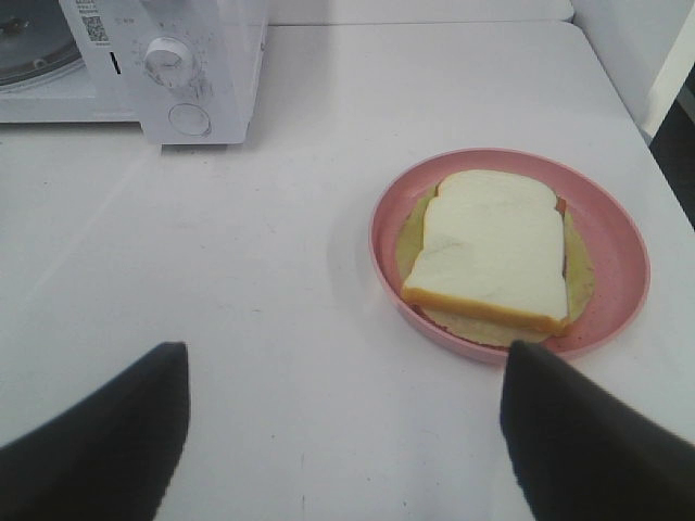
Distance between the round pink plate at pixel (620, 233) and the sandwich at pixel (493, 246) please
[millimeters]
122 millimeters
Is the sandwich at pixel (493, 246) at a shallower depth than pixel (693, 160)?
yes
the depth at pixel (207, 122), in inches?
19.6 inches
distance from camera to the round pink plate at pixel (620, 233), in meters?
0.438 meters
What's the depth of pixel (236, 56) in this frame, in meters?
0.477 meters
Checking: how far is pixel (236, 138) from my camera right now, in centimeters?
51.4 centimeters
